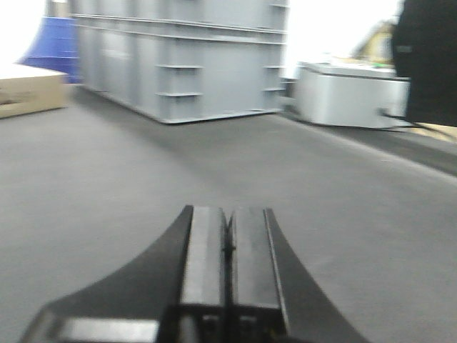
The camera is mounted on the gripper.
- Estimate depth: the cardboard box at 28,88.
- 82.4 centimeters
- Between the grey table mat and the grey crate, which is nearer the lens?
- the grey table mat
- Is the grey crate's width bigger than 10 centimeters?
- yep
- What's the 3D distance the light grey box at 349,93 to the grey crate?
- 44.4 centimeters
